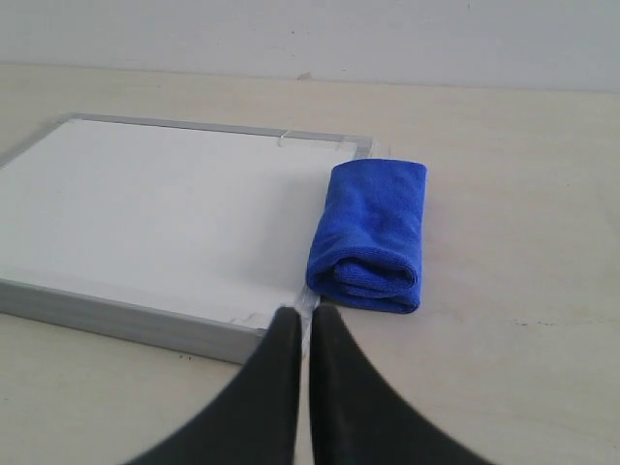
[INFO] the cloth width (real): 3.1 inches
